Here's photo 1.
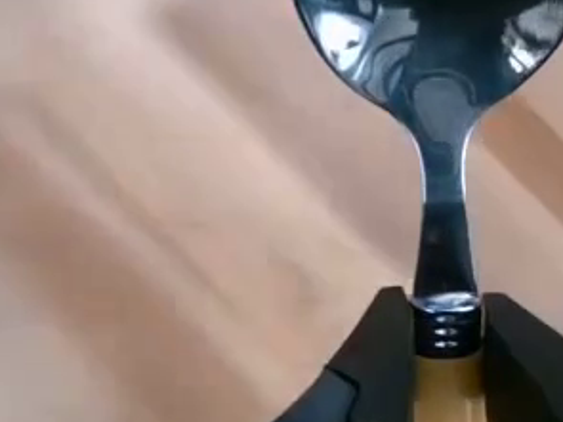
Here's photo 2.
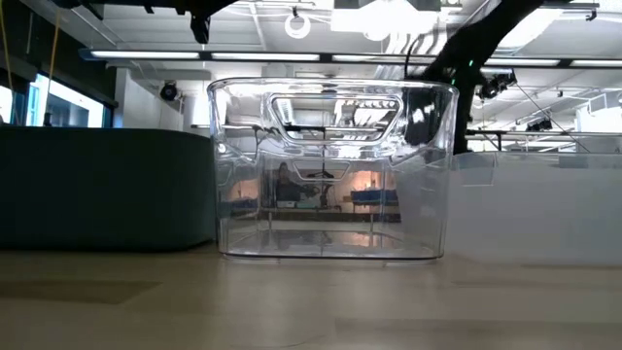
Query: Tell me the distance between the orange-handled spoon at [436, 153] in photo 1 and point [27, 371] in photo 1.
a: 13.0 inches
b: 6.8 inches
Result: b
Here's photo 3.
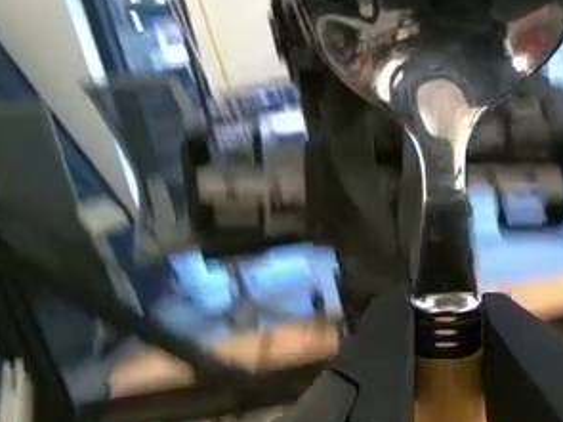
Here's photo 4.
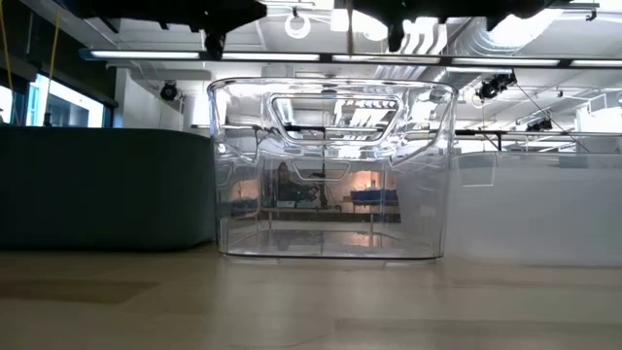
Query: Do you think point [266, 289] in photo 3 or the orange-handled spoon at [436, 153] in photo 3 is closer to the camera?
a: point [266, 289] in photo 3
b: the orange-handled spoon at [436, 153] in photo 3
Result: b
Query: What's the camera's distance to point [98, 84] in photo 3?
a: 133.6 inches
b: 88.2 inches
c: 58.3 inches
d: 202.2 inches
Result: b
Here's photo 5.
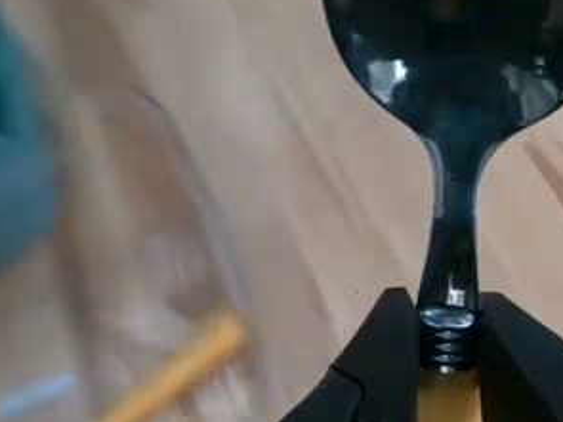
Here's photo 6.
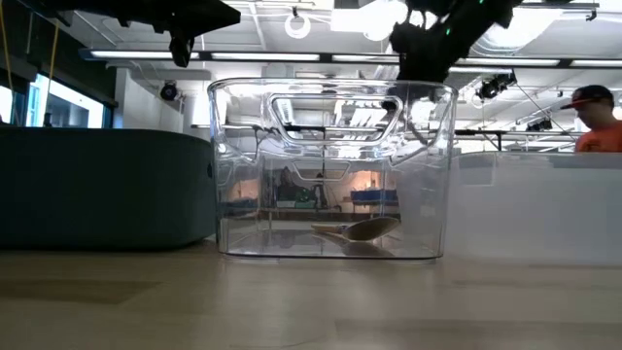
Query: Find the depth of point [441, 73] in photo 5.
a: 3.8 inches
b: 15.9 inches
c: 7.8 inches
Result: a
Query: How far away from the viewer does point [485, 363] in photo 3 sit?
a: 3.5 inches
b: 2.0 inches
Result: a
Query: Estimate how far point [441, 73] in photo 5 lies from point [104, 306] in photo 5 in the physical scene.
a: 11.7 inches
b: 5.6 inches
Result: a
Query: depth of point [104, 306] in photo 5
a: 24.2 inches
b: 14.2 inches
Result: b
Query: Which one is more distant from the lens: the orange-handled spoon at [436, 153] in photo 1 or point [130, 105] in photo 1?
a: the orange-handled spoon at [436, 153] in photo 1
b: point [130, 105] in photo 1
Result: b
